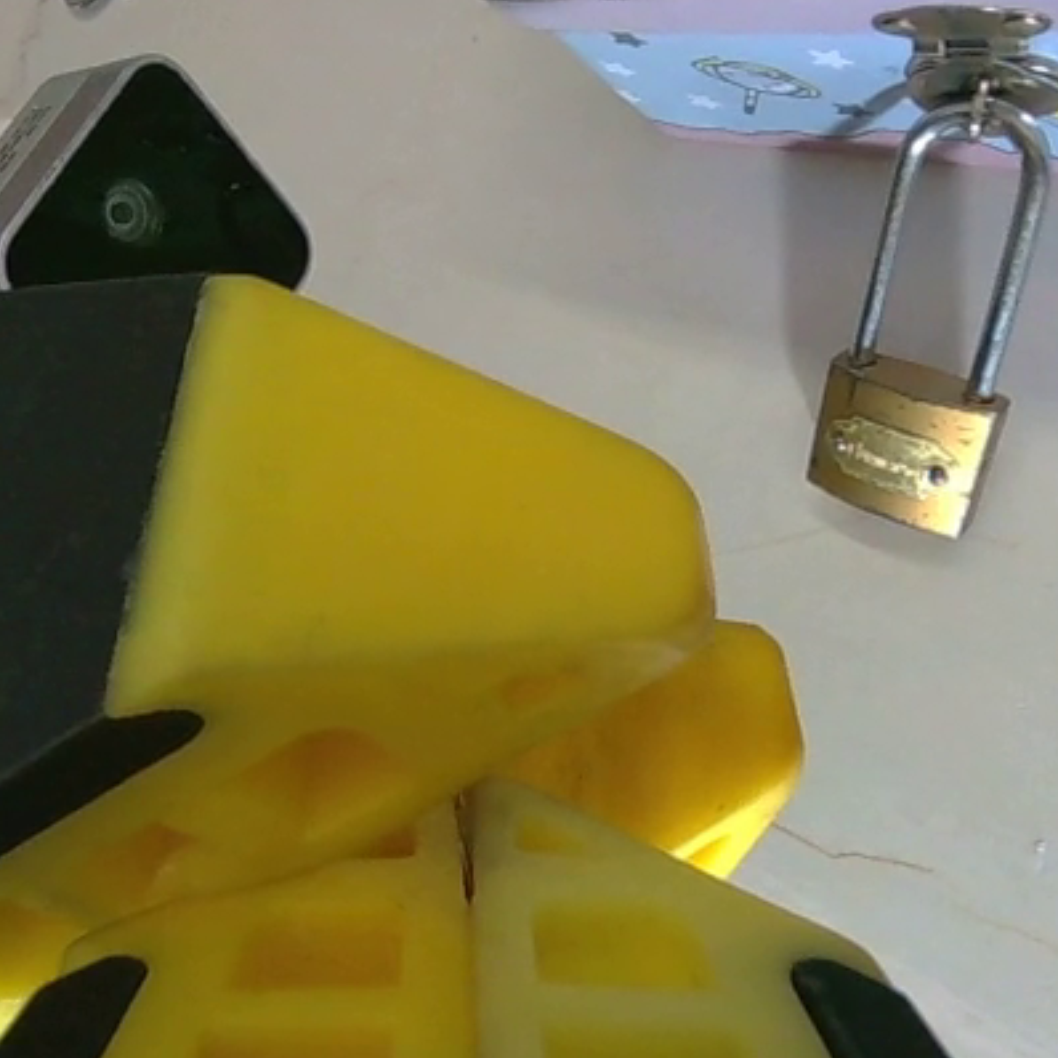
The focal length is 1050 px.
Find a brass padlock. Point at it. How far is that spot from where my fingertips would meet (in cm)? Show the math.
Where the fingertips would meet: at (469, 844), depth ≈ 9.4 cm
Brass padlock: at (905, 437), depth ≈ 18.3 cm
Ahead = object depth - fingertip depth = 18.3 - 9.4 = 8.9 cm
Right of the fingertips ≈ 7.8 cm
Down from the fingertips ≈ -3.9 cm
Total distance = √(ahead² + right² + down²) = √(8.9² + 7.8² + (-3.9)²) = 12.5 cm
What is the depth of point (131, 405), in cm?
6.9
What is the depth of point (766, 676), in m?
0.10
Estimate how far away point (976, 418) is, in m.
0.17
